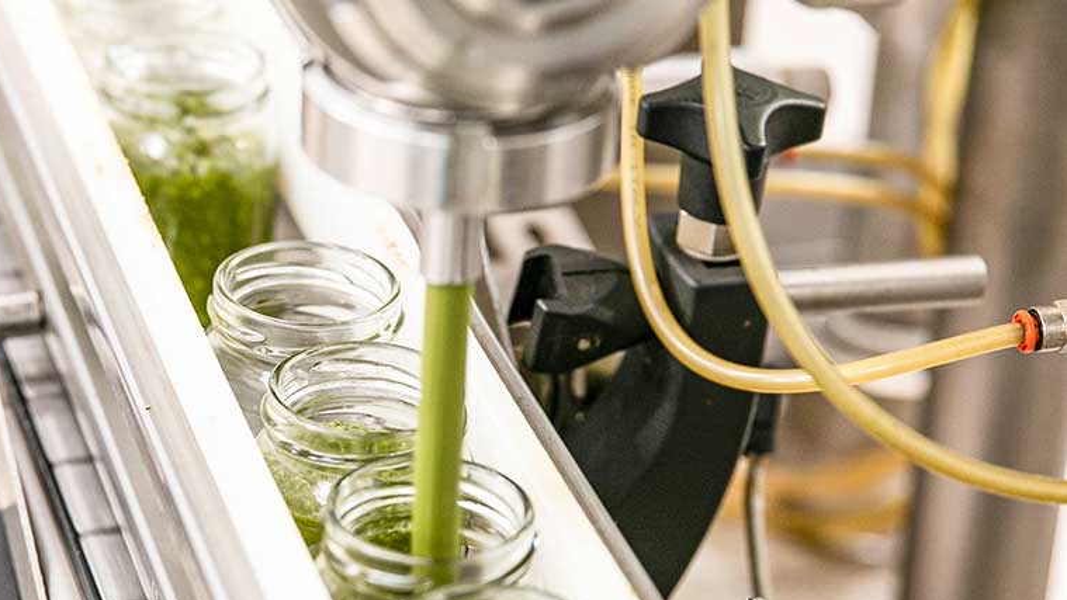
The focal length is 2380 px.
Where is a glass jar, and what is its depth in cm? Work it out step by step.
Location: (197, 146)
Opposite edges: (175, 37), (208, 321)
Size in the image = √((208 - 175)² + (321 - 37)²) = 286 px
True size ≈ 10.1 cm
Depth = focal length × true size / size in the image = 2380 × 10.1 / 286 = 84.0 cm
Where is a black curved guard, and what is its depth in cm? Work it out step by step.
Location: (648, 392)
Opposite edges: (612, 260), (685, 569)
Size in the image = √((685 - 612)² + (569 - 260)²) = 318 px
True size ≈ 10.7 cm
Depth = focal length × true size / size in the image = 2380 × 10.7 / 318 = 80.1 cm
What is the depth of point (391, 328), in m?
0.732
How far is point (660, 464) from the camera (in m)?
0.797
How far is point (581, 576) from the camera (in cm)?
65.3
